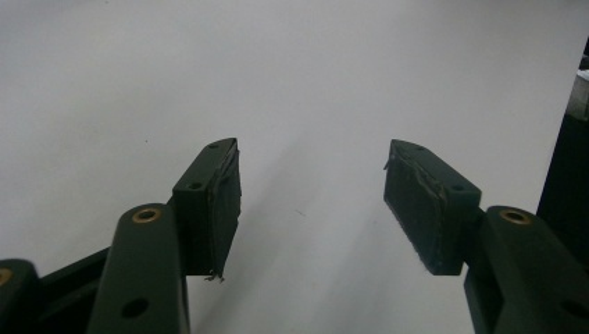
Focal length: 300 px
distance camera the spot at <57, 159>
about 5.3 inches

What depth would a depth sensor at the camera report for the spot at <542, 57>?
about 9.4 inches

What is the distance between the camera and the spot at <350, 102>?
about 7.1 inches

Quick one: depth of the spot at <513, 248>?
about 2.4 inches

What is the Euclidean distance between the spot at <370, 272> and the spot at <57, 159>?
about 6.0 inches

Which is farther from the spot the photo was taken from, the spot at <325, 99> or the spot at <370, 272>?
the spot at <325, 99>

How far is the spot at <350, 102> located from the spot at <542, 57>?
about 7.1 inches

